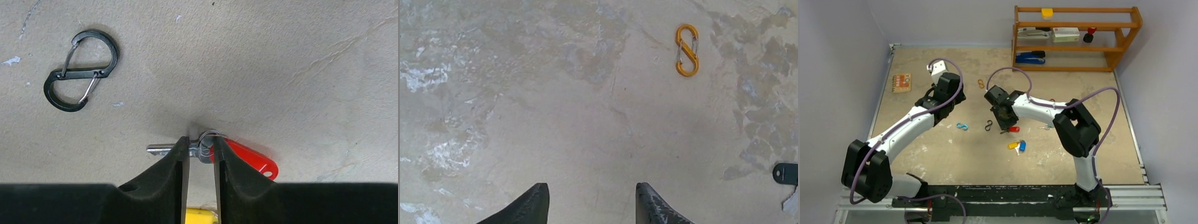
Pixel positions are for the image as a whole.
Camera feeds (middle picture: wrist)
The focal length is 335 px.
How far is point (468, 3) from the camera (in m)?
0.276
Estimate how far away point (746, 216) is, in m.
0.331
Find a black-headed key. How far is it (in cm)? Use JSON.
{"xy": [790, 174], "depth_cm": 34.5}
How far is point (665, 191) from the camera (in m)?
0.310
